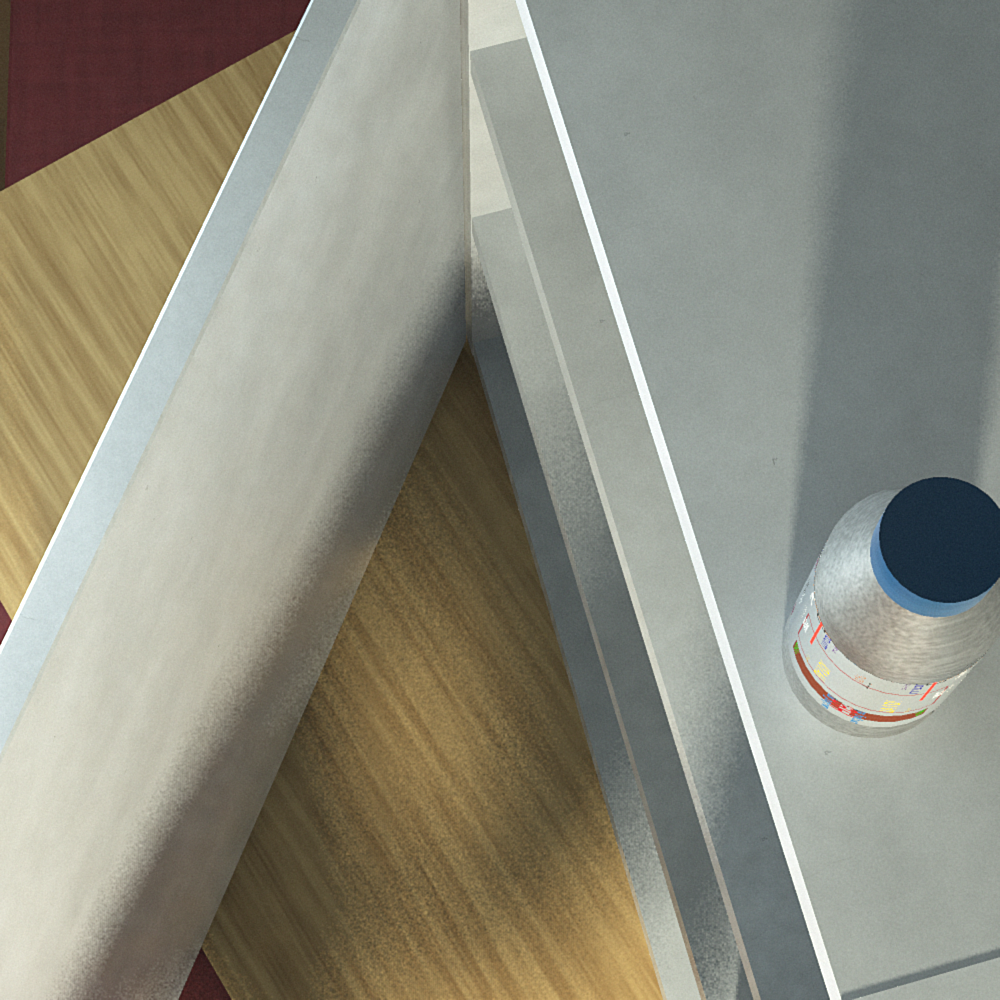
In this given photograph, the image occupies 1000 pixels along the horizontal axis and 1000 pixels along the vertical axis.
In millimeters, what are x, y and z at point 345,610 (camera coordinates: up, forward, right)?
(-52, 1105, -73)

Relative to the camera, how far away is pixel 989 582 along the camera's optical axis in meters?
0.53

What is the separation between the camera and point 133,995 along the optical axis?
946 mm

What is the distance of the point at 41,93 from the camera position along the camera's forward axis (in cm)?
119.6

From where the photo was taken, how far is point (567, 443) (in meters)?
0.97

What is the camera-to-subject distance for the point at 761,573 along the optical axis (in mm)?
644

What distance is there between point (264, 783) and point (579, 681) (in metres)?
0.15

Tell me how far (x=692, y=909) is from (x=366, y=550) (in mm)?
270

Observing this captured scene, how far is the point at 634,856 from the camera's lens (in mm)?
1065

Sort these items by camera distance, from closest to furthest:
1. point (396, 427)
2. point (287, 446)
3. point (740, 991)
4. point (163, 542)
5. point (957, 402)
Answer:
1. point (957, 402)
2. point (163, 542)
3. point (287, 446)
4. point (740, 991)
5. point (396, 427)

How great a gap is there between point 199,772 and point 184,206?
1.230ft

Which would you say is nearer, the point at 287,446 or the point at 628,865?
the point at 287,446

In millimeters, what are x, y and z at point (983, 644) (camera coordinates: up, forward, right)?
(-34, 556, 115)

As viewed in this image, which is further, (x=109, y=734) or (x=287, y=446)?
(x=287, y=446)

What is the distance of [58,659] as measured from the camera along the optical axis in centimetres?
64.5

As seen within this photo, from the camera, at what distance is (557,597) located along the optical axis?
110.1 centimetres

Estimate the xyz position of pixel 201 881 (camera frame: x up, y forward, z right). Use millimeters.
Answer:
(-164, 1001, -128)

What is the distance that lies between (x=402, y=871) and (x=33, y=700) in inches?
18.33

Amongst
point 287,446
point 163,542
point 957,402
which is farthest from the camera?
point 287,446

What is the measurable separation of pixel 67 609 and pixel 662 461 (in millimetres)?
172

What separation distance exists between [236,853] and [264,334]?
0.39 m

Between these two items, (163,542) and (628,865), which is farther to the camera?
(628,865)

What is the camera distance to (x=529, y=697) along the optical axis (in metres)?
1.10
